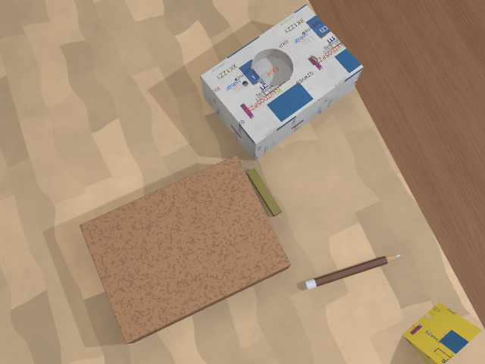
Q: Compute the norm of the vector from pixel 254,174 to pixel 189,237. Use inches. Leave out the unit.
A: 5
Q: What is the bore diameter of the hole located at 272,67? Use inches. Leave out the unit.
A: 2
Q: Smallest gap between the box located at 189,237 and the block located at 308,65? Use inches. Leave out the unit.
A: 1
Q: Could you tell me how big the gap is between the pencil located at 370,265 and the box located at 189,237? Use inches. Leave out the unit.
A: 1
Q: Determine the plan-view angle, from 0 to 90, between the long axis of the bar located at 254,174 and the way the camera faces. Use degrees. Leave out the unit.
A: 31
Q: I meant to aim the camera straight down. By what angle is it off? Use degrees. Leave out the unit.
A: 16
